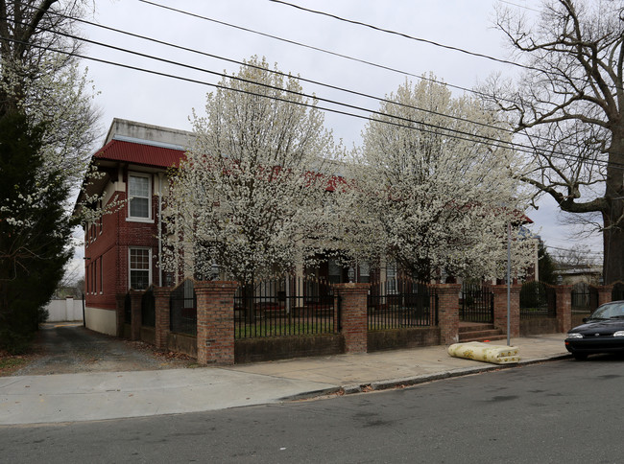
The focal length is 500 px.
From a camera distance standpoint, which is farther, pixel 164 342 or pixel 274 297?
pixel 164 342

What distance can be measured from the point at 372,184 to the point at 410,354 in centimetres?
724

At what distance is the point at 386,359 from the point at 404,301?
3.27 m

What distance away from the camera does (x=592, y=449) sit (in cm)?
509

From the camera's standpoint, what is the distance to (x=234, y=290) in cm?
1155

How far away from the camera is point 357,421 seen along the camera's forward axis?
6797 millimetres

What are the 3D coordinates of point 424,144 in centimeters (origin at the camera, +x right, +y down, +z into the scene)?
(410, -319, 1816)

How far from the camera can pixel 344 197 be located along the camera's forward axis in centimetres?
1764

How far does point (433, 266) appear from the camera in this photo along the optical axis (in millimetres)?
18250

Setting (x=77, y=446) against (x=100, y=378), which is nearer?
(x=77, y=446)

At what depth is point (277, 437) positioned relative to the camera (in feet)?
19.6

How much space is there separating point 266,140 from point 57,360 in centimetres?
859

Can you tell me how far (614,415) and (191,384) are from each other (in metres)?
6.88

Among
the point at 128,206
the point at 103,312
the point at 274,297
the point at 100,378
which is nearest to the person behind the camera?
the point at 100,378

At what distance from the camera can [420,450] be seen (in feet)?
17.4

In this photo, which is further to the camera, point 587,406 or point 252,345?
point 252,345

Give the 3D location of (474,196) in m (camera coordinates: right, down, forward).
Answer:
(5.74, -1.27, 17.61)

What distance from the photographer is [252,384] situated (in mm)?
9344

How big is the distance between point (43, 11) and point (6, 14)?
1069mm

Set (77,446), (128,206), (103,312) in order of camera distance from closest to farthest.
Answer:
(77,446)
(128,206)
(103,312)

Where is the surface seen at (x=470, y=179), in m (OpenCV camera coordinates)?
(5.61, -1.85, 17.64)

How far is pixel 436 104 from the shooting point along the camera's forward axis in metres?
18.6

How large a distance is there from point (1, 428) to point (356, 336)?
835 centimetres
